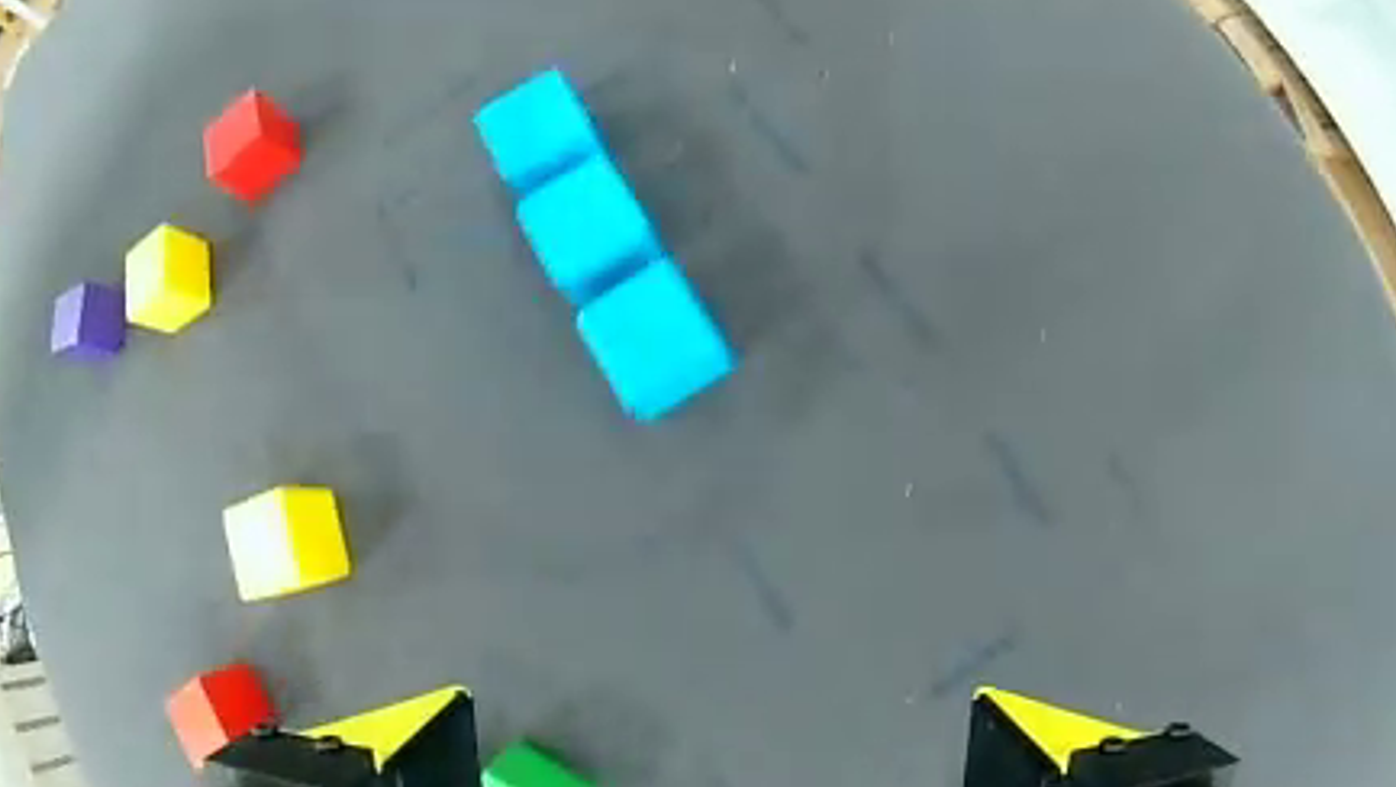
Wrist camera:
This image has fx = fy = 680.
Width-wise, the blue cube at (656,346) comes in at 3.0 cm.
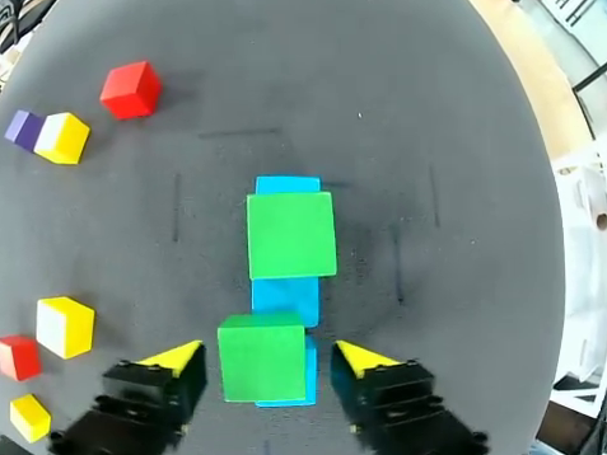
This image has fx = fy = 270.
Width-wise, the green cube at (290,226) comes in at 2.9 cm.
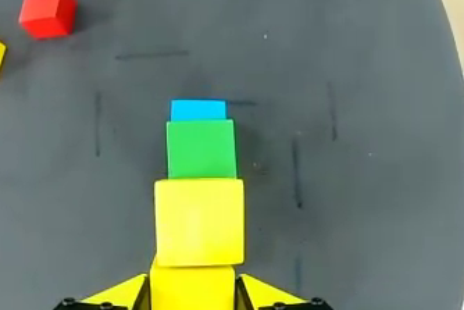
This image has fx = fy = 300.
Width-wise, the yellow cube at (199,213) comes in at 3.0 cm.
